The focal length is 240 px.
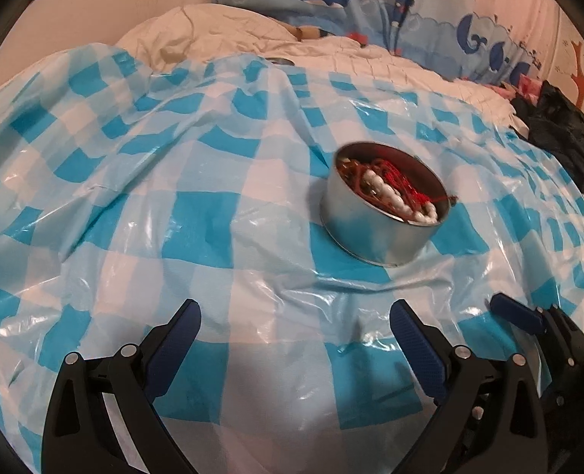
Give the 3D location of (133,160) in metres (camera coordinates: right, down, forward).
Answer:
(-0.139, -0.067, 0.163)

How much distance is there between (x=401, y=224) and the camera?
0.430ft

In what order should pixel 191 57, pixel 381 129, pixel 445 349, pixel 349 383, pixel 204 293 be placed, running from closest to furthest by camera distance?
pixel 445 349
pixel 349 383
pixel 204 293
pixel 381 129
pixel 191 57

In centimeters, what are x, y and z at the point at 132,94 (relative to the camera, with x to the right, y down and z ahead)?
(-28.0, -24.9, 28.1)

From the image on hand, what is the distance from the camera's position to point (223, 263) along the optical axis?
0.156m

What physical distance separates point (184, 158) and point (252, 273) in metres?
0.116

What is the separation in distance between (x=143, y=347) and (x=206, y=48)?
785 millimetres

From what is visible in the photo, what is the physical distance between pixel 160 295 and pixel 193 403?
7.7 cm

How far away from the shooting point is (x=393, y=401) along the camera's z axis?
101 mm

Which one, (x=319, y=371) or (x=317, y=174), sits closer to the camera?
(x=319, y=371)

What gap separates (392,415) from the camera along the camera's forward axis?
0.310 feet

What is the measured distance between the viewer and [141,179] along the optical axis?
0.572 ft

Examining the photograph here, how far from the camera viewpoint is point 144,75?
29.7 cm

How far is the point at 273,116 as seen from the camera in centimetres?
27.3

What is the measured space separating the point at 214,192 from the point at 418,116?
36.9 centimetres

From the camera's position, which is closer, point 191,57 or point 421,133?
point 421,133

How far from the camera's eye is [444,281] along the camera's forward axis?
14.7cm

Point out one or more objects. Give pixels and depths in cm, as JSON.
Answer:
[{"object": "white beads", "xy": [386, 188], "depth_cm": 14.8}]
